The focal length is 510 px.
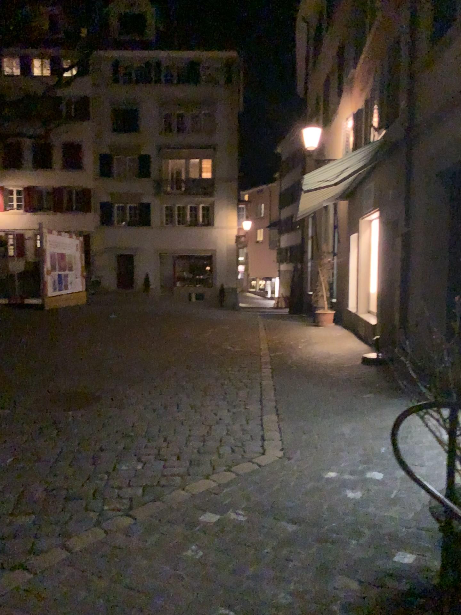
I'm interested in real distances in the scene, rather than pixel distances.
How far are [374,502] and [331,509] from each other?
0.27 metres

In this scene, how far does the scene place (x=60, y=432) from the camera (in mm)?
4273

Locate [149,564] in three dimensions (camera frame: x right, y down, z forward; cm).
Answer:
(-39, 127, 244)

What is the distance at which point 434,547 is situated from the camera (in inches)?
97.4

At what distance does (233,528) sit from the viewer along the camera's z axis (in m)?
2.75

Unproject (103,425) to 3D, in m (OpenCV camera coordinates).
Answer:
(-1.10, 1.09, 4.43)

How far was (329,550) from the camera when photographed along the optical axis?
2.52 m

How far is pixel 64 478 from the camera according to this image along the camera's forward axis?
3439mm

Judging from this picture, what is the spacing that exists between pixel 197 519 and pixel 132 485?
0.64 meters

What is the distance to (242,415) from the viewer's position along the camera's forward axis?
4715 mm

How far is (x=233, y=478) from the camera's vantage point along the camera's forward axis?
11.1ft

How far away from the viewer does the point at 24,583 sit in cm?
234

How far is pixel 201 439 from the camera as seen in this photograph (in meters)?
4.11

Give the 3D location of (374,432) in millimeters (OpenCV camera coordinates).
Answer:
(1181, 1072, 4133)
